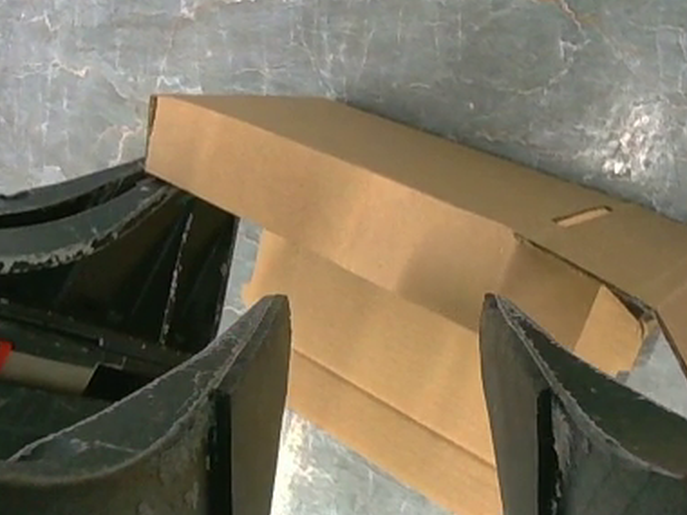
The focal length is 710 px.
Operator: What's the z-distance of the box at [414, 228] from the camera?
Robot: I'd estimate 170 mm.
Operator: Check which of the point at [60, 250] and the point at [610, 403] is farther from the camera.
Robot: It's the point at [60, 250].
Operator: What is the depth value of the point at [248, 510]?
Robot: 110 mm, roughly.
